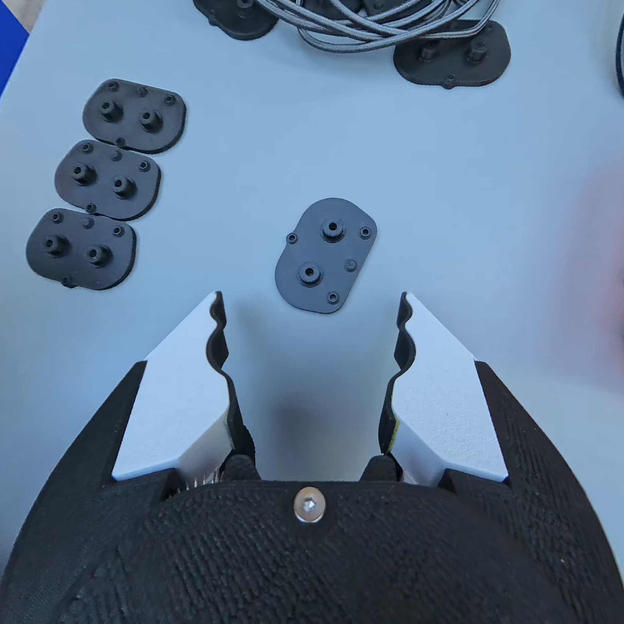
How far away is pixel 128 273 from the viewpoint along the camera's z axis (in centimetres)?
17.1

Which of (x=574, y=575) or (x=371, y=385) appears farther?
(x=371, y=385)

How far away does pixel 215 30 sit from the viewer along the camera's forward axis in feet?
0.643

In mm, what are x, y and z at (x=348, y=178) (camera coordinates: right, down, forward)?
(23, -83, 172)

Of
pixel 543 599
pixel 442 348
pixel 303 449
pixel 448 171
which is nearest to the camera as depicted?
pixel 543 599

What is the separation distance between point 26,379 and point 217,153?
182 mm

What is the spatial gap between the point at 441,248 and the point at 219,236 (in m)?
0.135

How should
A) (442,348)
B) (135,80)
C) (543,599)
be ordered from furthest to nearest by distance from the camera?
1. (135,80)
2. (442,348)
3. (543,599)

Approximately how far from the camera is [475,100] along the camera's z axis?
0.572 ft

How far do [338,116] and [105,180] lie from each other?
15.8 cm

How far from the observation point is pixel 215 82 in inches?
7.46

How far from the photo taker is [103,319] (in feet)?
0.551

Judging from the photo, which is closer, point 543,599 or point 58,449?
point 543,599

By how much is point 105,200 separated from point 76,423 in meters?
0.138

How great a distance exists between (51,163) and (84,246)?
0.070 metres

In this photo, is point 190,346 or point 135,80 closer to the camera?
point 190,346

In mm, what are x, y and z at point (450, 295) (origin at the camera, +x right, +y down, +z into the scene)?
(79, -9, 156)

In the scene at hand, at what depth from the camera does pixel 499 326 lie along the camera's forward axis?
0.151 metres

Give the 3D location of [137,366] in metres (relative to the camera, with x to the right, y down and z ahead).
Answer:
(-0.055, 0.018, 0.086)

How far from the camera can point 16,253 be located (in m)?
0.179

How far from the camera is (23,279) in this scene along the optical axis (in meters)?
0.176

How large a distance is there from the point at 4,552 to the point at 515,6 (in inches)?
17.82

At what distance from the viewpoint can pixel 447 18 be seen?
161mm
